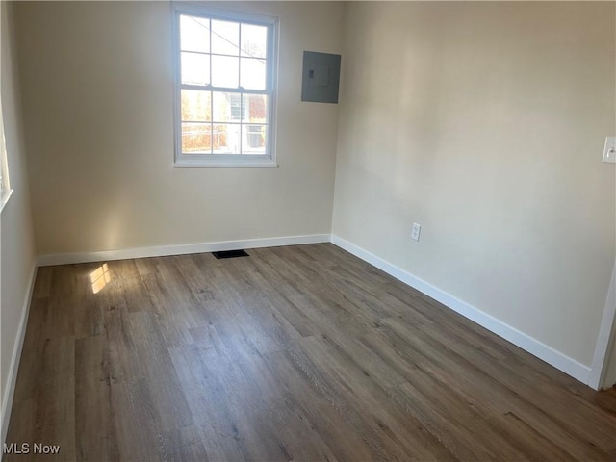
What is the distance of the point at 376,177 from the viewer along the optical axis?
3.75m

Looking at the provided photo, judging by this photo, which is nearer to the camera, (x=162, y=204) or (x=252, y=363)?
(x=252, y=363)

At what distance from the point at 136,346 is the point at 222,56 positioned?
8.27 feet

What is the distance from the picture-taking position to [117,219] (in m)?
3.59

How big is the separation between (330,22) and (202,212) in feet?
6.79

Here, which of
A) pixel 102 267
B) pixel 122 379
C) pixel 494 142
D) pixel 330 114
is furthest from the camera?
pixel 330 114

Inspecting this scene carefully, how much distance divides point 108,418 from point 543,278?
7.37 feet

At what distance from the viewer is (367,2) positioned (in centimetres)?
371

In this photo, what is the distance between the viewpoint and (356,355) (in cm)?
236

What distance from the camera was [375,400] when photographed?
1.98 meters

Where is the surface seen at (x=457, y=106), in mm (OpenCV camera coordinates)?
(987, -822, 2879)

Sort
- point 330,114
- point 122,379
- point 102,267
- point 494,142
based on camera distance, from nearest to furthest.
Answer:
point 122,379 < point 494,142 < point 102,267 < point 330,114

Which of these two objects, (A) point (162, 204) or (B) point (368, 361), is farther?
(A) point (162, 204)

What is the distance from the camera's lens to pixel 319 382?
2094 mm

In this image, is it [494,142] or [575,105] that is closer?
[575,105]

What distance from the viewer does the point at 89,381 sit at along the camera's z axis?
78.6 inches

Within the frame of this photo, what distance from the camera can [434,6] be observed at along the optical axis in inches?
119

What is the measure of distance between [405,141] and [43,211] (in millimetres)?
2829

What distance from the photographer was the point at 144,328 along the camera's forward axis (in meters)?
2.51

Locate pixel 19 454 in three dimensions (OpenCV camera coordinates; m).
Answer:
(-1.02, 0.79, 1.55)

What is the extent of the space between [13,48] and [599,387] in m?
3.96

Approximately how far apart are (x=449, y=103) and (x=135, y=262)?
272 centimetres

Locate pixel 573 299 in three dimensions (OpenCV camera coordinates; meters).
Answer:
(1.37, 0.36, 2.26)
